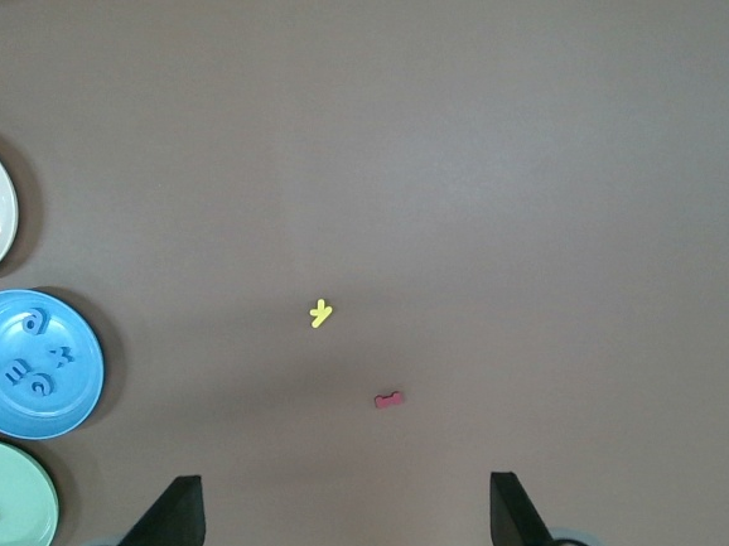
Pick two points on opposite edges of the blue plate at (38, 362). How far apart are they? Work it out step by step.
True size ≈ 19.2 cm
Edges: (38, 293), (38, 438)
Size in the image = 438 − 293 = 145 px
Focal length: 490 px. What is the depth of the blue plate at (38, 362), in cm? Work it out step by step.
Depth = focal length × true size / size in the image = 490 × 19.2 / 145 = 64.9 cm
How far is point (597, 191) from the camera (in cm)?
59.2
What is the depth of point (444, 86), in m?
0.578
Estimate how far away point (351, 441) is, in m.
0.651
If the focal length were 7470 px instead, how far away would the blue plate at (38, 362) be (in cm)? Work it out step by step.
Depth = focal length × true size / size in the image = 7470 × 19.2 / 145 = 989.1 cm
